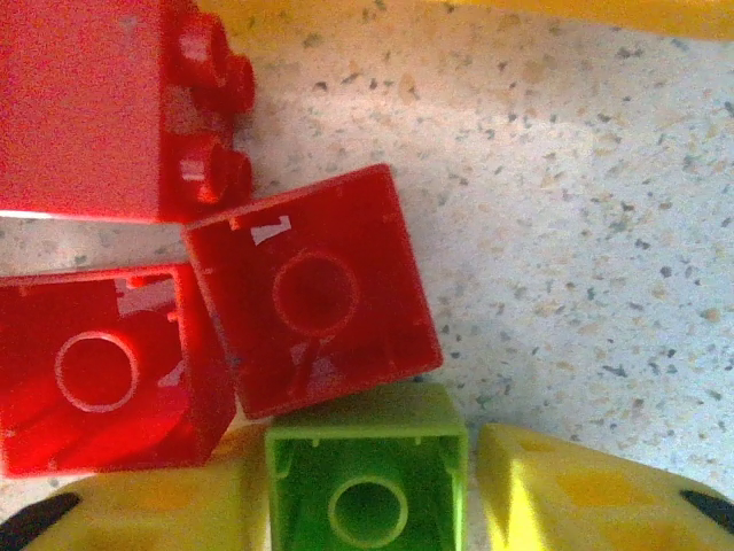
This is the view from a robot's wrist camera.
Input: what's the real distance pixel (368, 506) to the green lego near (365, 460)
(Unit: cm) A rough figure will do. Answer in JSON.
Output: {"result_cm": 1}
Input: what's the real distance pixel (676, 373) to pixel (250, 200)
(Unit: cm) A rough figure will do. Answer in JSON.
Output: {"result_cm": 9}
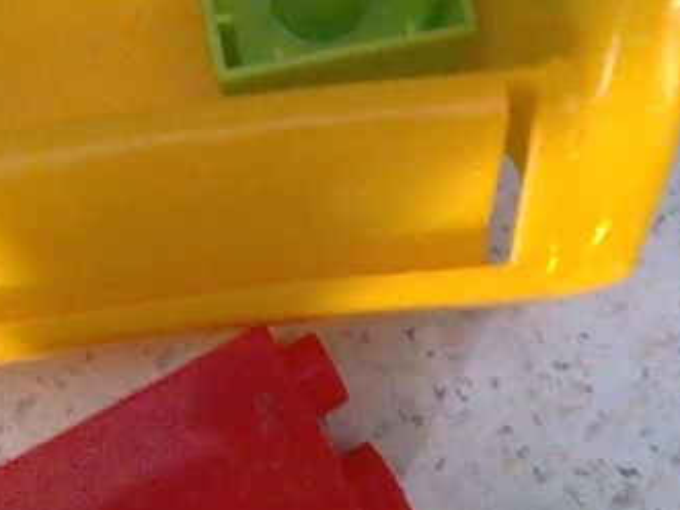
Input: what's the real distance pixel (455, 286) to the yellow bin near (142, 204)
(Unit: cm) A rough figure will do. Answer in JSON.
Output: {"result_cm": 3}
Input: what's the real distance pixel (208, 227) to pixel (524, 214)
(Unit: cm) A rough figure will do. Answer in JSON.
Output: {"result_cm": 3}
